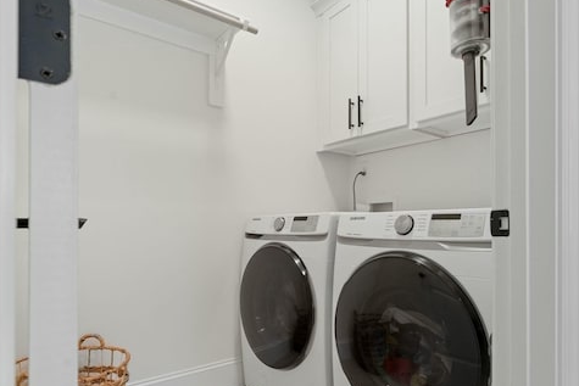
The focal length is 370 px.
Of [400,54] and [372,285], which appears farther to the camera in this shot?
[400,54]

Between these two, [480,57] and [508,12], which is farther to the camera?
[480,57]

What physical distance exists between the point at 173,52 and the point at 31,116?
167 centimetres

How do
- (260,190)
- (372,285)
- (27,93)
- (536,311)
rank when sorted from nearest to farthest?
1. (27,93)
2. (536,311)
3. (372,285)
4. (260,190)

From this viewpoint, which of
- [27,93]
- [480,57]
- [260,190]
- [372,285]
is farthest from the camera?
[260,190]

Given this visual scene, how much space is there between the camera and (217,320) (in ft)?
6.18

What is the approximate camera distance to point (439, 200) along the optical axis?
6.42 feet

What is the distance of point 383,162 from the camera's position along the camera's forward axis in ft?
7.51

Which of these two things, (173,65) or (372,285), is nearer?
(372,285)

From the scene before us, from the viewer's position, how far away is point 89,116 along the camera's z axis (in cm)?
164

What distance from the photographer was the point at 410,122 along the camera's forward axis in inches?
70.9

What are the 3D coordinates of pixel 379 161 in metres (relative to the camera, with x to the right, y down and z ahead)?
(0.57, -0.20, 2.31)

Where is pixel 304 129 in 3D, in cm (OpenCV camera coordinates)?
(10, -38, 228)

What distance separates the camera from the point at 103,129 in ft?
5.49

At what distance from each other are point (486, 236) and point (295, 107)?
4.99 feet

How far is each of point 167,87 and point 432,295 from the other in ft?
4.93

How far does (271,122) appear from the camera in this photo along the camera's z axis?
2.16 meters

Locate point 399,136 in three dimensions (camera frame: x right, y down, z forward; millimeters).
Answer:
(604, -303, 2013)

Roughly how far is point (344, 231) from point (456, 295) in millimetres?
485

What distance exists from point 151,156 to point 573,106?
1.60 meters

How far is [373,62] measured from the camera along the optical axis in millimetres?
1978

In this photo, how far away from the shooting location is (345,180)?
2463 mm

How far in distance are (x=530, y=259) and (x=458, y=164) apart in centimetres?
132
